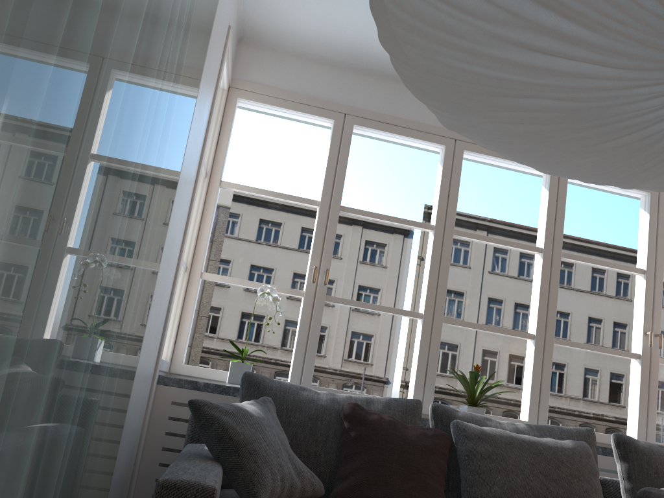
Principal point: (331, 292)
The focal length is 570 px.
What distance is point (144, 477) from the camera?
258cm

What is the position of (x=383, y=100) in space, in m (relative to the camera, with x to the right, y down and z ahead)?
(0.31, -1.15, 3.44)

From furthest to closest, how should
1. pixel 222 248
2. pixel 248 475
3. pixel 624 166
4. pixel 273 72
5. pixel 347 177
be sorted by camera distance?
pixel 222 248 > pixel 347 177 > pixel 273 72 > pixel 248 475 > pixel 624 166

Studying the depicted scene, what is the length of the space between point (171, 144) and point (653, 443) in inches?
101

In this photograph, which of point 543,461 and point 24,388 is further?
point 543,461

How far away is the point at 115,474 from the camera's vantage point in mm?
2029

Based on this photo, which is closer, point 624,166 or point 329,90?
point 624,166

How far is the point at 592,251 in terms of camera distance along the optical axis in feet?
164

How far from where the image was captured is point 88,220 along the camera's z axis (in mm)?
1167

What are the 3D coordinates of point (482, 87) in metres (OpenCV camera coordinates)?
(0.30, -0.41, 1.16)

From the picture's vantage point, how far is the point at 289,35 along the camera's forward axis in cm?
325

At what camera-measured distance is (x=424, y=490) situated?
220 centimetres

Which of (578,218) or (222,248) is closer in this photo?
(578,218)

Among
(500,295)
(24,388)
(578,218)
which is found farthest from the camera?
(500,295)

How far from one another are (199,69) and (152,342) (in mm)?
1075

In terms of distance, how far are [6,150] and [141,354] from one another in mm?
1408

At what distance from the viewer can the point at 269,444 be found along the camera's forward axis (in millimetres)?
2015

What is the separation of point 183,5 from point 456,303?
5325 centimetres

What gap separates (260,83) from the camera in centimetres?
333

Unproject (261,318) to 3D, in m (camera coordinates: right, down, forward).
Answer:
(-7.33, 2.77, 59.77)

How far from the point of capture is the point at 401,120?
343 centimetres

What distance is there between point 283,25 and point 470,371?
83.9 inches

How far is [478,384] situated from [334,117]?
1.74 meters
